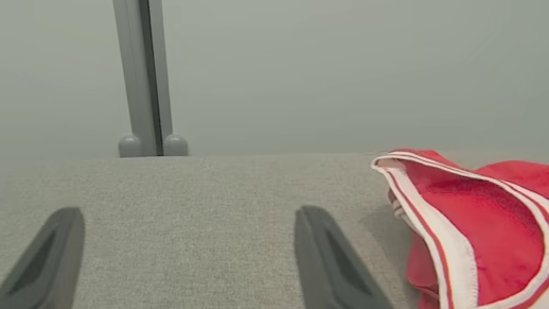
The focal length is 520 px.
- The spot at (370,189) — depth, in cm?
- Around 45.0 cm.
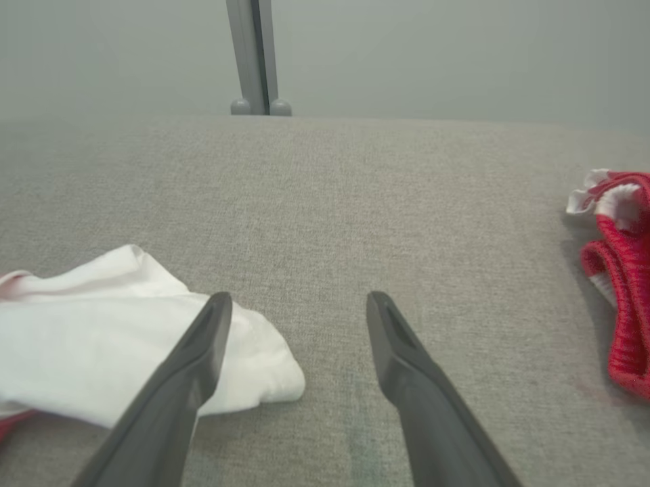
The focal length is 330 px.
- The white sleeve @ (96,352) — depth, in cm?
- Around 9.3 cm.
